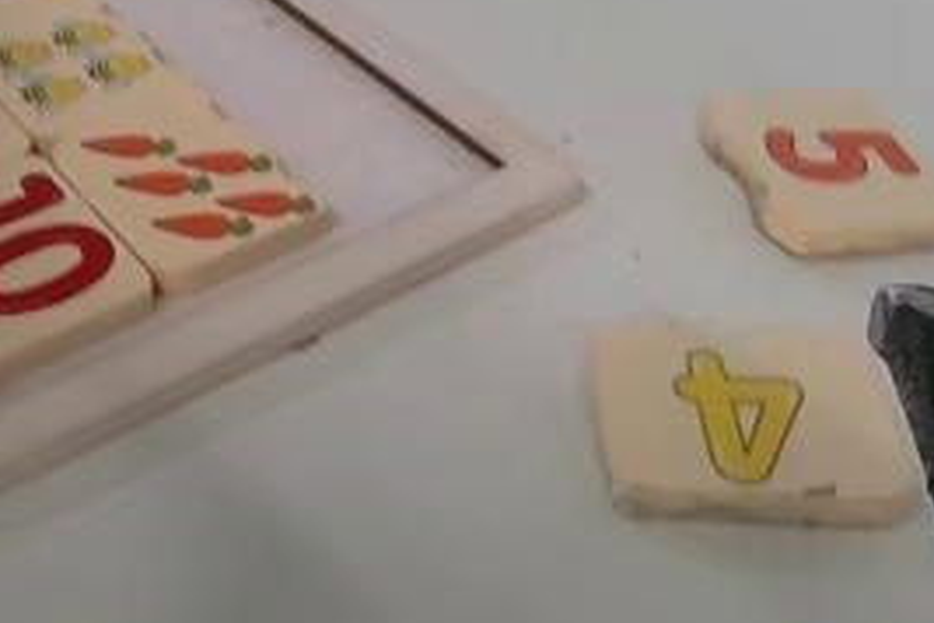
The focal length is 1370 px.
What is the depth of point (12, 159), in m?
0.203
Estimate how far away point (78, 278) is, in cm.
18.2
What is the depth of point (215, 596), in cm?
15.0
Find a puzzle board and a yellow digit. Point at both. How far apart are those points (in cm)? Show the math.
Puzzle board: pixel (411, 169), depth ≈ 20.7 cm
Yellow digit: pixel (746, 446), depth ≈ 16.3 cm
Gap in the image plane ≈ 5.1 cm
Depth gap = 20.7 - 16.3 = 4.4 cm
Straight-line distance = √(gap in the image plane² + depth gap²) = √(5.1² + 4.4²) = 6.7 cm
